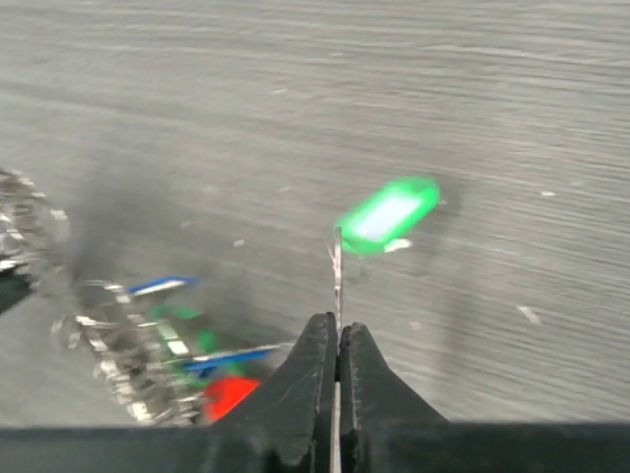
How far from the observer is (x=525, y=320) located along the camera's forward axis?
0.229m

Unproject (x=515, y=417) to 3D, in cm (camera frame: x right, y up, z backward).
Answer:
(8.4, -7.5, -22.7)

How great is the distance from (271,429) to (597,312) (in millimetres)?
183

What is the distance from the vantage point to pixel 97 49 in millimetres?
336

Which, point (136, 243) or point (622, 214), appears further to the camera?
point (136, 243)

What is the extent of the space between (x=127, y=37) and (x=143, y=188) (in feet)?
0.282

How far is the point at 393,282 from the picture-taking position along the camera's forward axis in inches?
9.98

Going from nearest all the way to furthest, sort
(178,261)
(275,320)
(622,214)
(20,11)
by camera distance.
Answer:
1. (622,214)
2. (275,320)
3. (178,261)
4. (20,11)

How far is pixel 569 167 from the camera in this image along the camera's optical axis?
226 millimetres

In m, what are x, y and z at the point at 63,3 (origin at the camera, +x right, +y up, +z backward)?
(-0.148, 0.137, -0.350)

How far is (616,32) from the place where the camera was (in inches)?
8.75

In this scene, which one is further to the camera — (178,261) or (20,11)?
(20,11)

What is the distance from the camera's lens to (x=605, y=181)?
8.65 inches

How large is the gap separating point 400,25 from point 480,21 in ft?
0.119

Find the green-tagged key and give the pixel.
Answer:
(389,215)

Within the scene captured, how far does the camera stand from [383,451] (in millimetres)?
36

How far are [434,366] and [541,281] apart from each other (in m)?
0.059

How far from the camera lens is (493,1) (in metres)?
0.244
